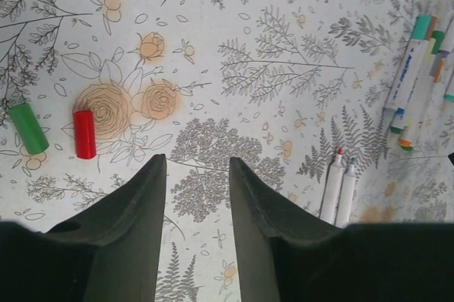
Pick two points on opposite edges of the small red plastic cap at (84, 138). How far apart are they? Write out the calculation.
Physical size ≈ 3.1 cm
Opposite edges: (83, 110), (86, 159)
Size in the image = √((86 − 83)² + (159 − 110)²) = 49 px
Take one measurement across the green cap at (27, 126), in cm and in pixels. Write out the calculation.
Physical size ≈ 3.1 cm
Opposite edges: (17, 105), (40, 152)
Size in the image = √((40 − 17)² + (152 − 105)²) = 52 px
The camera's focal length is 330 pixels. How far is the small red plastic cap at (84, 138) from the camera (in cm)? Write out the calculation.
Depth = focal length × physical size / size in the image = 330 × 3.1 / 49 = 20.9 cm
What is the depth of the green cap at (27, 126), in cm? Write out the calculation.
Depth = focal length × physical size / size in the image = 330 × 3.1 / 52 = 19.7 cm
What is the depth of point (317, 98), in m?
0.327
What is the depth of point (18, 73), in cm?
19.3
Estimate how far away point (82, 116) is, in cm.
21.0
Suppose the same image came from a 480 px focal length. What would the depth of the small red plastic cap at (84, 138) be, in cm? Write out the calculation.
Depth = focal length × physical size / size in the image = 480 × 3.1 / 49 = 30.4 cm
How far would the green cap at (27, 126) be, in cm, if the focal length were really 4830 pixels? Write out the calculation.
Depth = focal length × physical size / size in the image = 4830 × 3.1 / 52 = 287.9 cm
